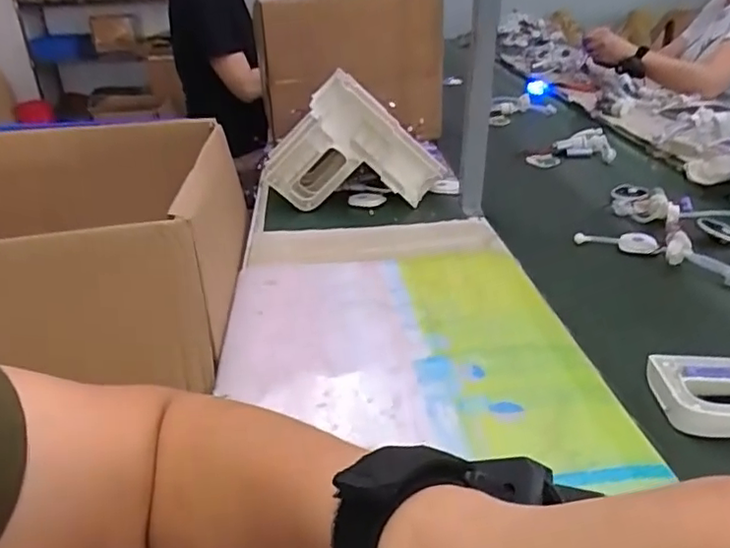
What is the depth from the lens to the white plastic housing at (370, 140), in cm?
93.3
